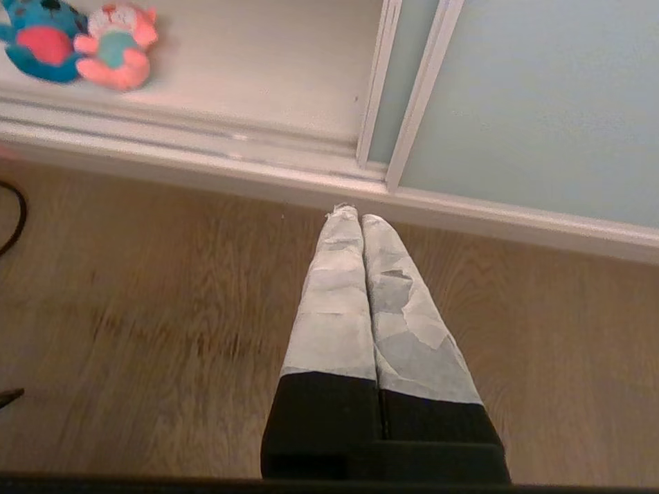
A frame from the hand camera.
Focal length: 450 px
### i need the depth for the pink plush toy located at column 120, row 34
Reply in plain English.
Its depth is about 28.8 inches.

